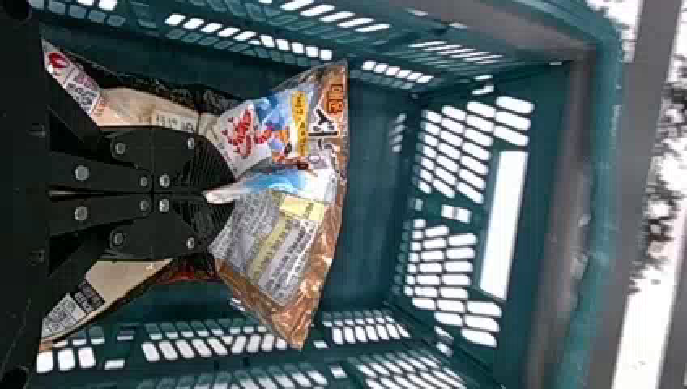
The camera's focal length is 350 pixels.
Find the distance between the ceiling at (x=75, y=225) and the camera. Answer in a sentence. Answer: I'd need a view that shows the ceiling, and this one doesn't.
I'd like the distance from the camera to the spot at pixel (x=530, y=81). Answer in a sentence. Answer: Seen from the camera, the spot at pixel (x=530, y=81) lies at a depth of 7.8 in.
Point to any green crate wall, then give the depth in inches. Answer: (x=373, y=201), 11.8 in
